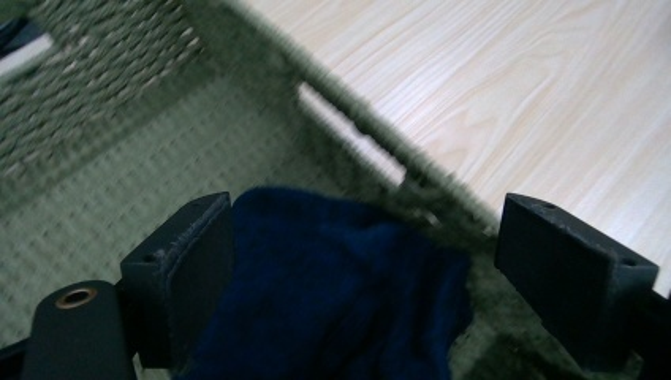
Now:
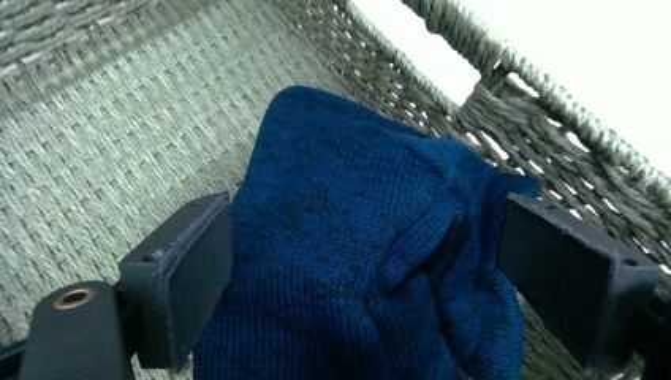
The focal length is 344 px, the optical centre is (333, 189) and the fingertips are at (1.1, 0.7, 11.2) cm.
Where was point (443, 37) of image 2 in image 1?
[372, 136]
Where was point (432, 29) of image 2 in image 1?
[362, 132]
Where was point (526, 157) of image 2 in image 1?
[450, 236]
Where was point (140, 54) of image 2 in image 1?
[127, 144]
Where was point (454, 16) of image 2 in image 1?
[376, 125]
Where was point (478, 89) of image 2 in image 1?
[406, 180]
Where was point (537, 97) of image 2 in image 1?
[445, 192]
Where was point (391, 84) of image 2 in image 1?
[346, 163]
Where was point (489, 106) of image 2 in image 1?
[416, 194]
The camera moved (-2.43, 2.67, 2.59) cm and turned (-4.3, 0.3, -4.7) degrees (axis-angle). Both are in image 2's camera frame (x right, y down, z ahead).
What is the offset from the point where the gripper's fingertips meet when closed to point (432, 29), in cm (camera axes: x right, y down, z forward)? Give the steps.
In image 1: (362, 132)
Lens distortion: small
Without the rotation = (362, 132) rotated by (4.3, -0.3, 4.7) degrees = (366, 108)
Shift in y = 108 − 29 = 79 px
Pixels from centre = 108 − 189 = -81 px
Depth = (focal length × move down − pixels from centre × move ahead) / shift = (344 × 2.67 − (-81) × 2.59) / 79 = (918.48 − (-209.79)) / 79 = 1128.27 / 79 = 14.3 cm
Right of the camera = (x − centre x) × depth / focal length = (432 − 333) × 14.3 / 344 = 4.1 cm
Down from the camera = (y − centre y) × depth / focal length = (29 − 189) × 14.3 / 344 = -6.7 cm
From the fingertips = (right, down, depth) − fingertips = (4.1, -6.7, 14.3) − (1.1, 0.7, 11.2) = (3.0, -7.4, 3.1) cm
Between the fingers? no
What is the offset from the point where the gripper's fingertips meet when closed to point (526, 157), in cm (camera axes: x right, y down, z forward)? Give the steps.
In image 1: (450, 236)
Lens distortion: small
Without the rotation = (450, 236) rotated by (4.3, -0.3, 4.7) degrees = (444, 219)
Shift in x = 444 − 526 = -82 px
Pixels from centre = 444 − 333 = 111 px
Depth = (focal length × move right − pixels from centre × move ahead) / shift = (344 × (-2.43) − 111 × 2.59) / (-82) = (-835.92 − 287.49) / (-82) = -1123.41 / (-82) = 13.7 cm
Right of the camera = (x − centre x) × depth / focal length = (526 − 333) × 13.7 / 344 = 7.7 cm
Down from the camera = (y − centre y) × depth / focal length = (157 − 189) × 13.7 / 344 = -1.3 cm
From the fingertips = (right, down, depth) − fingertips = (7.7, -1.3, 13.7) − (1.1, 0.7, 11.2) = (6.6, -2.0, 2.5) cm
Between the fingers? no
